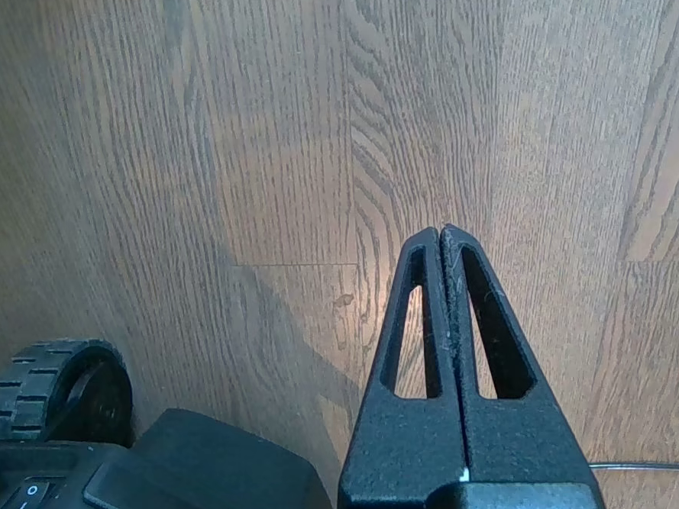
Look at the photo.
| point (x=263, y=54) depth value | 41.3 cm. |
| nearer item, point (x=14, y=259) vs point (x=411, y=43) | Point (x=411, y=43). |
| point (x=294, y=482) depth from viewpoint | 49.7 cm. |
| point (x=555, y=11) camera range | 36.7 cm. |
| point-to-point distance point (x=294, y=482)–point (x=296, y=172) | 30.7 cm. |
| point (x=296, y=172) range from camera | 44.8 cm. |
